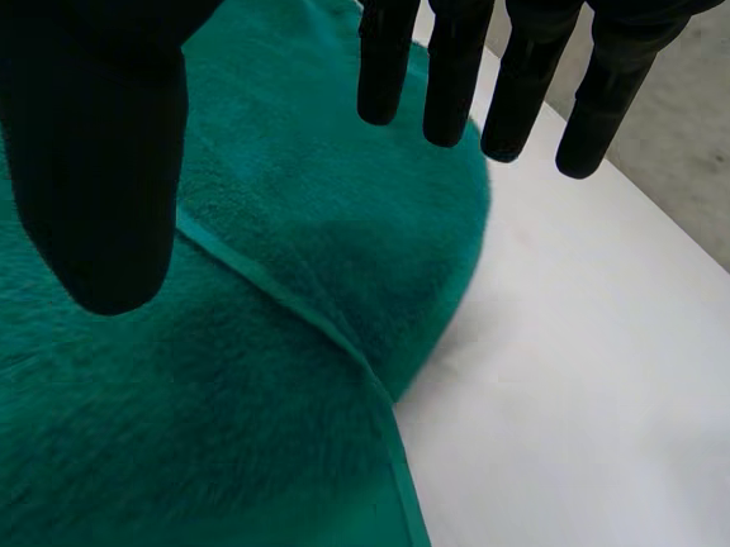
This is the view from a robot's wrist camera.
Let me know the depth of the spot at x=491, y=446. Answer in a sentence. I'd estimate 0.200m.
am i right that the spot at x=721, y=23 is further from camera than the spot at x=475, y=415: yes
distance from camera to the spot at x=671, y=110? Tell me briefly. Close to 0.560m.
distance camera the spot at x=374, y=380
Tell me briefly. Estimated at 0.193m.
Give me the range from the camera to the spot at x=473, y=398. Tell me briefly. Looks like 0.213m.
